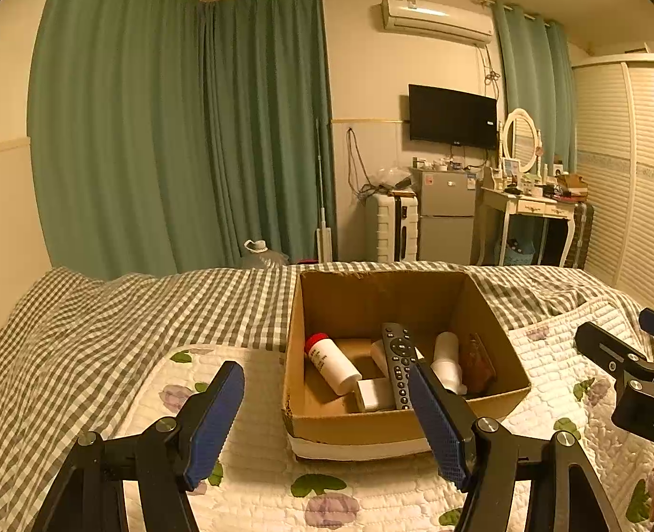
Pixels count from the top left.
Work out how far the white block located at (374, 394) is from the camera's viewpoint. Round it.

29 cm.

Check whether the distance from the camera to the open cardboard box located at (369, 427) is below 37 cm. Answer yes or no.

Yes.

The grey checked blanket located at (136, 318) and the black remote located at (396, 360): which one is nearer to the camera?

The black remote.

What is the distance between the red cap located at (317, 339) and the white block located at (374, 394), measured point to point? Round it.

10 cm.

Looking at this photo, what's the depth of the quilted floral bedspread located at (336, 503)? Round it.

20 cm.

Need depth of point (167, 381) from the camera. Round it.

30 cm.

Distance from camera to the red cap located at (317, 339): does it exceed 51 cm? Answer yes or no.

No.

